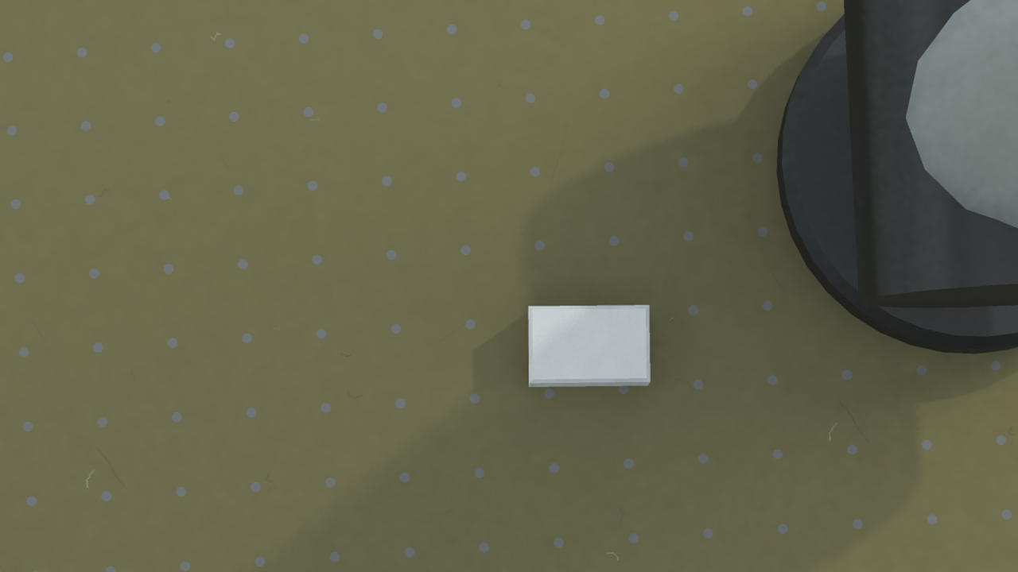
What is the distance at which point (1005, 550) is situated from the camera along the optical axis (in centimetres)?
138.9

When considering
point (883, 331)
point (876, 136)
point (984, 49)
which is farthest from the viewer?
point (883, 331)

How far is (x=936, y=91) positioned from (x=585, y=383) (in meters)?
0.225

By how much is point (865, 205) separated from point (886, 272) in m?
0.026

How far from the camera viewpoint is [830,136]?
1.365 metres

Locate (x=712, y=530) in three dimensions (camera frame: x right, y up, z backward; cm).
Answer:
(7.0, -8.5, -138.9)

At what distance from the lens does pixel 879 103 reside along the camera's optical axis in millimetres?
1251

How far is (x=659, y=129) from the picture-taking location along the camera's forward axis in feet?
4.593

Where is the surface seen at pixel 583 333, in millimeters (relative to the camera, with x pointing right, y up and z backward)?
(25, -16, -1368)

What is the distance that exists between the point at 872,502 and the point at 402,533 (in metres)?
0.163

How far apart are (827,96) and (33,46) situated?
278 millimetres

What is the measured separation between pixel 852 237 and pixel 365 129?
6.91 inches

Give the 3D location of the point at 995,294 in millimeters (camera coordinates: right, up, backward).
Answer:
(153, -3, -1265)

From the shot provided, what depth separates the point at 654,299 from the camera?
54.94 inches

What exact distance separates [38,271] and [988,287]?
35.1 centimetres

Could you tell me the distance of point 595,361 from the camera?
136.7 centimetres

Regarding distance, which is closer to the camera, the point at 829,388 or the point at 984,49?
the point at 984,49

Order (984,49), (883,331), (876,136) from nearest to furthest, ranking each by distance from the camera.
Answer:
(984,49), (876,136), (883,331)

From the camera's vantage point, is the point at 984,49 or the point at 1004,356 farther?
the point at 1004,356

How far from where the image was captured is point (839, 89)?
1.366 metres

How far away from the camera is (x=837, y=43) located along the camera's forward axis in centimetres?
136.7

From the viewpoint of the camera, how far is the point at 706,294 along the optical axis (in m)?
1.396
